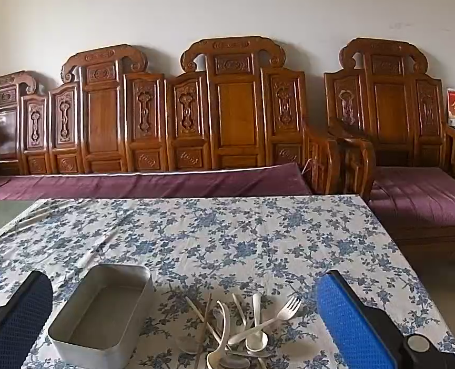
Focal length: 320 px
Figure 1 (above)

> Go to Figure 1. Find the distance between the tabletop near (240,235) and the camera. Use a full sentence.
The tabletop near (240,235) appears at a camera distance of 30.2 in.
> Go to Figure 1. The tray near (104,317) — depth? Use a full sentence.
The camera is separated from the tray near (104,317) by 19.9 in.
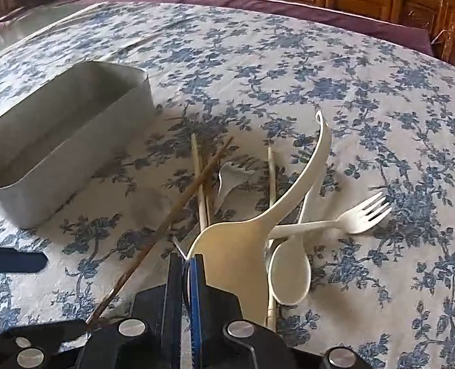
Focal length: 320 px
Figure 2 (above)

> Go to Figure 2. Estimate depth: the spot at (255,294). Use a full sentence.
The picture puts the spot at (255,294) at a depth of 6.1 in.
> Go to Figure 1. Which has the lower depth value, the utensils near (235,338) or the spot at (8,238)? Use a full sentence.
Of the spot at (8,238) and the utensils near (235,338), the one nearer the lens is the utensils near (235,338).
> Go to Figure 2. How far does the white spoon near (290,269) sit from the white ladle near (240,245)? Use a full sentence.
The real-world distance between the white ladle near (240,245) and the white spoon near (290,269) is approximately 3.1 in.
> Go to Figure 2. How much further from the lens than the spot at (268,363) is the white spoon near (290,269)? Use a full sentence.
From the camera, the white spoon near (290,269) is more distant than the spot at (268,363) by 5.9 in.
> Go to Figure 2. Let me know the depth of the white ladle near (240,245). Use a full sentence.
Measured from the camera, the white ladle near (240,245) is 6.2 in away.
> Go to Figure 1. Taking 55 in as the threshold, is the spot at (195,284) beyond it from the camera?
nope
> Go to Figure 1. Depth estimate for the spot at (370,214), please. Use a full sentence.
The camera sees the spot at (370,214) at a depth of 32.7 in.
